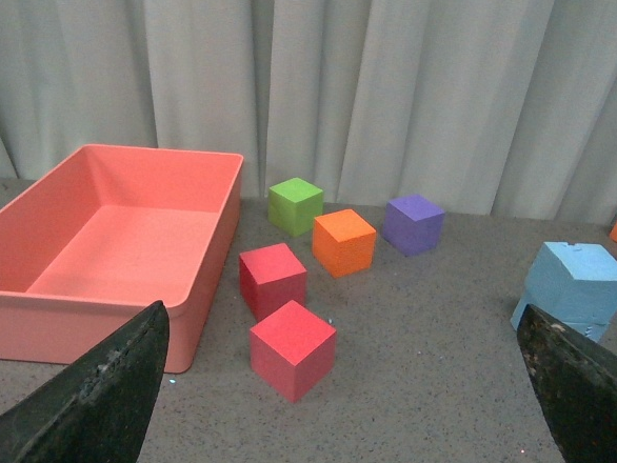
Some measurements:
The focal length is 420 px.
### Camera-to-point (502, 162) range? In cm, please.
69.0 cm.

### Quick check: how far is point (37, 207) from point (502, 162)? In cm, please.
68.5 cm.

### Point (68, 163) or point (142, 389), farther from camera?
Point (68, 163).

